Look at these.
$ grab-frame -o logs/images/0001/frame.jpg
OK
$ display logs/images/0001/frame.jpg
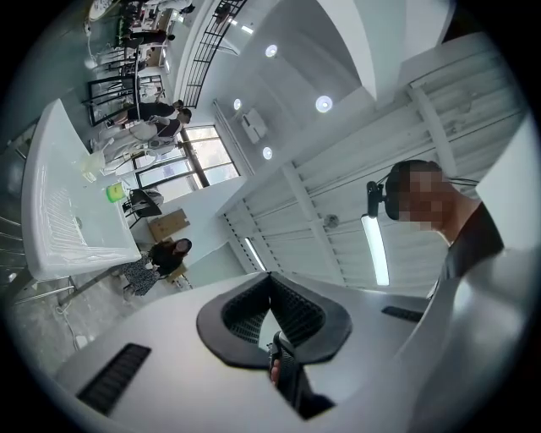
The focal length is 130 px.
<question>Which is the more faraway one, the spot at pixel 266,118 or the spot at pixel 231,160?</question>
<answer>the spot at pixel 231,160</answer>
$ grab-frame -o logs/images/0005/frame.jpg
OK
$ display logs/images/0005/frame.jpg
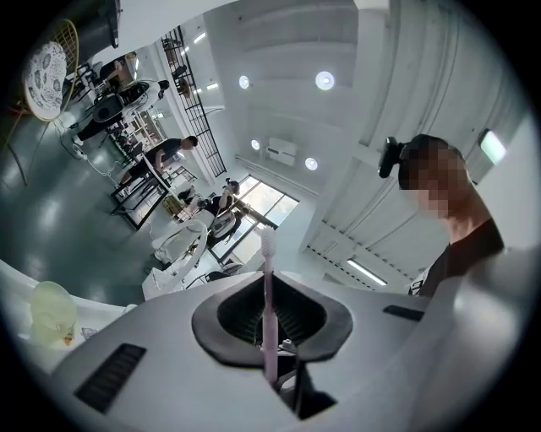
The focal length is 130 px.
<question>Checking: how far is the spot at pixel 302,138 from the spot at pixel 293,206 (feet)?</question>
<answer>10 ft</answer>
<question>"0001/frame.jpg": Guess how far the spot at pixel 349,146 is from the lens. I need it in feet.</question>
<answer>4 ft</answer>
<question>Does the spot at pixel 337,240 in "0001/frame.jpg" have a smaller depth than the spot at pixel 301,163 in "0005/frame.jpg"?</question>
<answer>yes</answer>
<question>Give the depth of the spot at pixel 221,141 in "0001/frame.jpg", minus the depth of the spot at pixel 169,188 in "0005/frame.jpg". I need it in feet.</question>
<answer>15 ft</answer>
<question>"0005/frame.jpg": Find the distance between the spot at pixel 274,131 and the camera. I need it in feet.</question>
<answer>18 ft</answer>
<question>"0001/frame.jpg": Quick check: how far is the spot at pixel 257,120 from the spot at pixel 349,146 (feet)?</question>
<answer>16 ft</answer>
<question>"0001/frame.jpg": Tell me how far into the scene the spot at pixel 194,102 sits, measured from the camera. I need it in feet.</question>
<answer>15 ft</answer>
